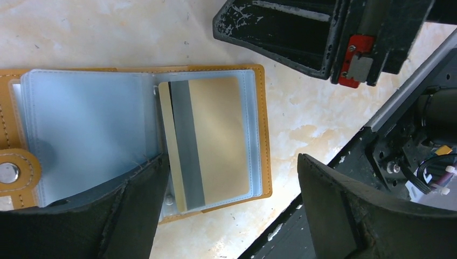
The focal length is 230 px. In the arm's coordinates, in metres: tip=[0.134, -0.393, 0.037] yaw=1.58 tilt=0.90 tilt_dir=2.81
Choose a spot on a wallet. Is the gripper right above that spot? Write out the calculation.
Wallet: pixel (92, 120)
Going straight down, the gripper lands at: (226, 157)
Offset right in the picture ≈ -0.079 m
Offset up in the picture ≈ 0.025 m
Picture right, in the arm's axes = (cos(yaw), sin(yaw)) = (cos(1.58), sin(1.58)) = (-0.009, 1.000)
Picture up, in the arm's axes = (-sin(yaw), cos(yaw)) = (-1.000, -0.009)
Move = offset right × picture right + offset up × picture up = -0.079 × (-0.009, 1.000) + 0.025 × (-1.000, -0.009) = (-0.024, -0.079) m
Goal = tip + move = (0.134, -0.393) + (-0.024, -0.079) = (0.110, -0.472) m
Length of the move = √((-0.024)² + (-0.079)²) = 0.083 m
Lined up (within 0.02 m)? 0.083 ≥ 0.02, so no
